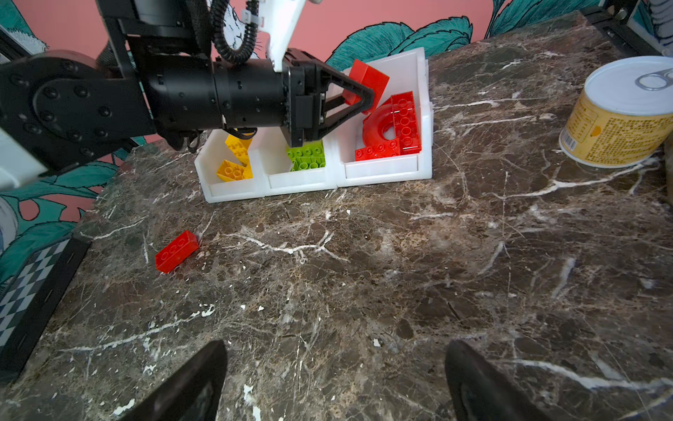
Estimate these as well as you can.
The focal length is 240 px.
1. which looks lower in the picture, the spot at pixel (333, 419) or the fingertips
the spot at pixel (333, 419)
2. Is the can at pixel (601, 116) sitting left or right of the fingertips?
right
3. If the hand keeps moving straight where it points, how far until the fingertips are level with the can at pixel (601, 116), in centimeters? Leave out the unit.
17.3
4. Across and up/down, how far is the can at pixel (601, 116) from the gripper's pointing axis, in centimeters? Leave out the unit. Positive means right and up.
(24.7, 6.8)
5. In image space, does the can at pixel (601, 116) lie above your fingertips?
yes
